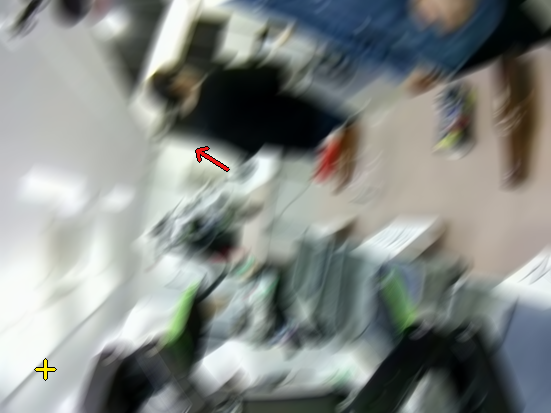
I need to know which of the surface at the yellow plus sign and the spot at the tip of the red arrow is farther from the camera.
The farther one is the spot at the tip of the red arrow.
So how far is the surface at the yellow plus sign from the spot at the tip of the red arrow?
4386 mm
